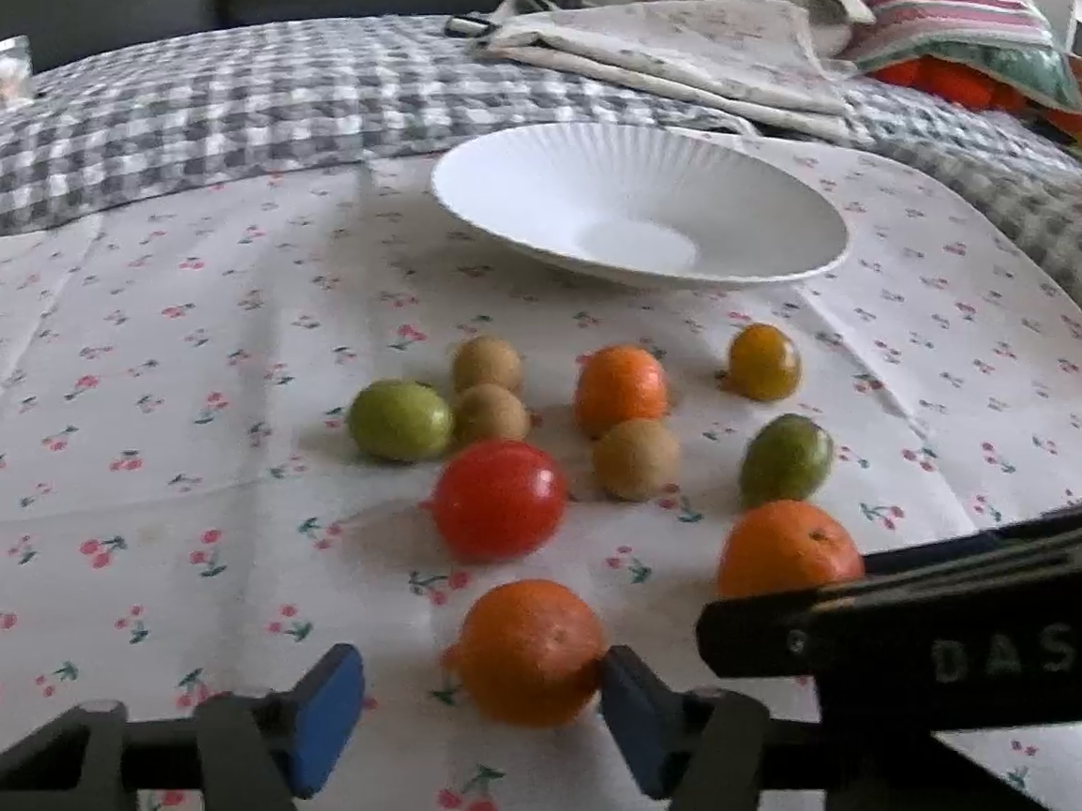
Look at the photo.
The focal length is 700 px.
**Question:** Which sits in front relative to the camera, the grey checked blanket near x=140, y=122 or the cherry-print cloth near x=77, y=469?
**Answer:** Should be the cherry-print cloth.

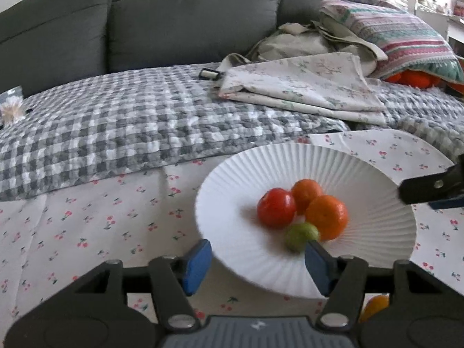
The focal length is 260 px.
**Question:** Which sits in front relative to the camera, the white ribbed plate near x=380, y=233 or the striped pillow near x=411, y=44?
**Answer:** Should be the white ribbed plate.

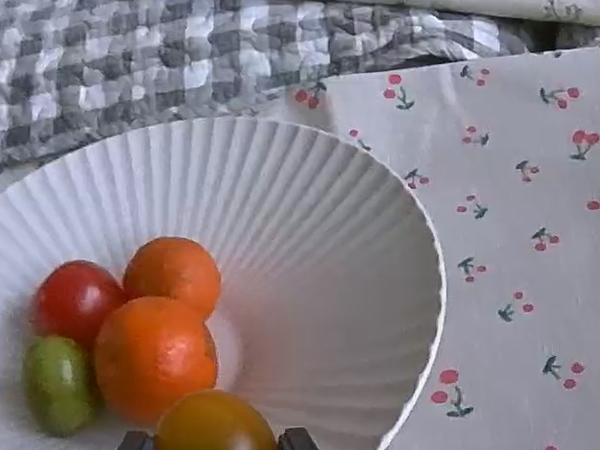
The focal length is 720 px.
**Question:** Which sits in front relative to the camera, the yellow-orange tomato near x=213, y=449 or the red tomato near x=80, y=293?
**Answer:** Should be the yellow-orange tomato.

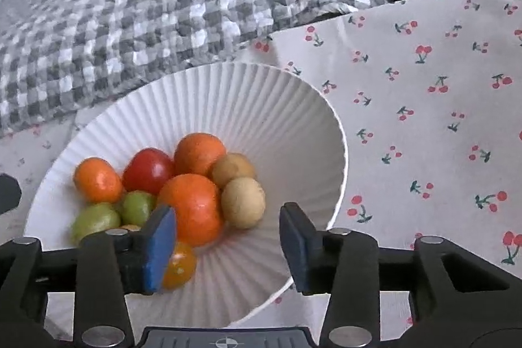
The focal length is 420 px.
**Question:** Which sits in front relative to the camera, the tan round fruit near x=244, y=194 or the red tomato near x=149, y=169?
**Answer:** Should be the tan round fruit.

